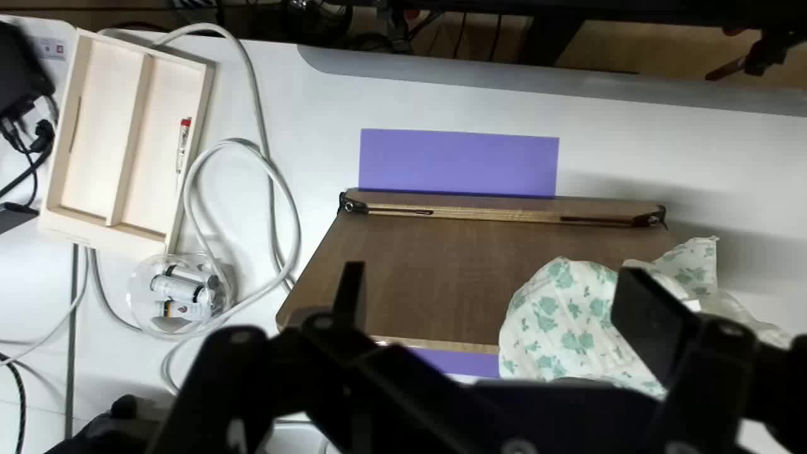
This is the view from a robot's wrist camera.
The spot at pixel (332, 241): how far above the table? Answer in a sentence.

It's 4.3 inches up.

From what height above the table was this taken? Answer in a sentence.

It's 24.4 inches up.

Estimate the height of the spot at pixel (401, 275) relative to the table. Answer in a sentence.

It's 6.5 inches up.

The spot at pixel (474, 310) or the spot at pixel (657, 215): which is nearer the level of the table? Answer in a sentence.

The spot at pixel (657, 215) is lower.

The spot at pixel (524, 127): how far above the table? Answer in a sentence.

Its height is 0.0 inches.

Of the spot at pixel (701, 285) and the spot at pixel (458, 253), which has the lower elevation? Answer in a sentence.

The spot at pixel (458, 253) is lower.

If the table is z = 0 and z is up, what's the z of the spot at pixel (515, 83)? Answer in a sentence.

It's 0.0 inches up.

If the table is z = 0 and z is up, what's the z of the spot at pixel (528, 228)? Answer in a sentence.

Its height is 2.3 inches.

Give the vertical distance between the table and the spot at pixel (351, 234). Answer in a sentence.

Its height is 3.6 inches.

